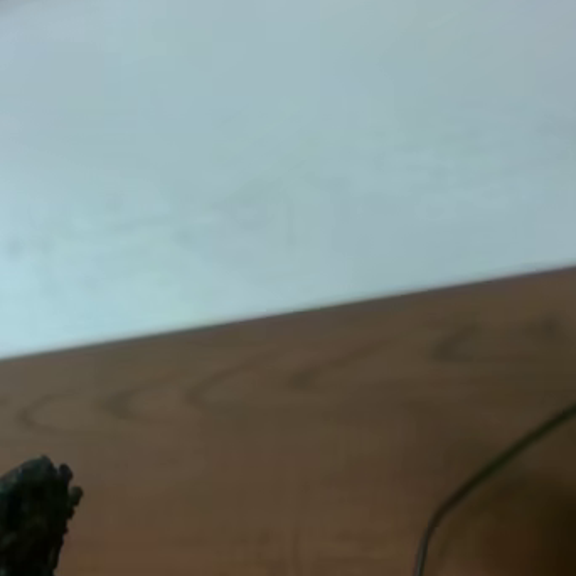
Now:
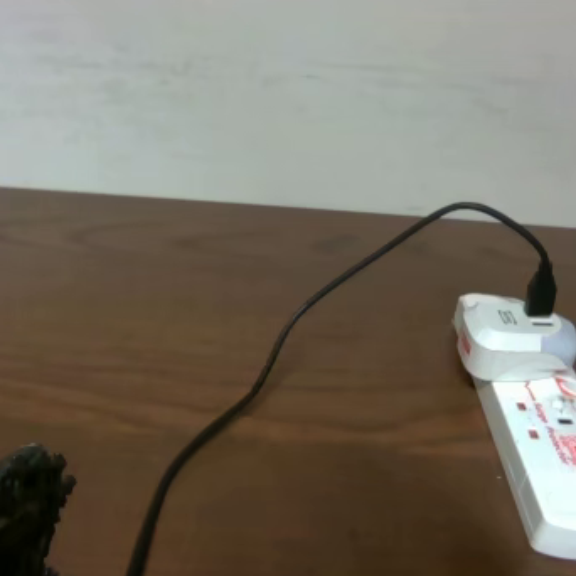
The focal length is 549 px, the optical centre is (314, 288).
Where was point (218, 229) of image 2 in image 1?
[326, 349]
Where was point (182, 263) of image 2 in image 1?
[300, 412]
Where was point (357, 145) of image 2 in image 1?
[451, 217]
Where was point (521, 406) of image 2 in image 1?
out of view
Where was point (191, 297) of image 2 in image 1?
[317, 463]
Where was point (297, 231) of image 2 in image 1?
[408, 330]
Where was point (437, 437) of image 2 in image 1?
out of view
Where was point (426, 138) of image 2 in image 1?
[529, 189]
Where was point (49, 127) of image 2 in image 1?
[140, 281]
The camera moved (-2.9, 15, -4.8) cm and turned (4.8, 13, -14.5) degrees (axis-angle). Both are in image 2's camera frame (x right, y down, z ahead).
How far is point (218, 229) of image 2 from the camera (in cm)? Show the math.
Same point in image 1: (326, 349)
Lens distortion: small
Corrected for the turn = (326, 349) rotated by (-4.8, -13, 14.5) degrees = (178, 383)
Shift in y = 383 − 229 = 154 px
Pixels from centre = 383 − 288 = 95 px
Depth = (focal length × move down − pixels from centre × move ahead) ÷ shift = (549 × 15 − 95 × (-4.8)) ÷ 154 = (8235 − (-456)) ÷ 154 = 8691 ÷ 154 = 56.4 cm
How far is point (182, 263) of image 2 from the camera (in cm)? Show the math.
Same point in image 1: (300, 412)
Lens distortion: small
Corrected for the turn = (300, 412) rotated by (-4.8, -13, 14.5) degrees = (133, 443)
Shift in y = 443 − 263 = 180 px
Pixels from centre = 443 − 288 = 155 px
Depth = (focal length × move down − pixels from centre × move ahead) ÷ shift = (549 × 15 − 155 × (-4.8)) ÷ 180 = (8235 − (-744)) ÷ 180 = 8979 ÷ 180 = 49.9 cm
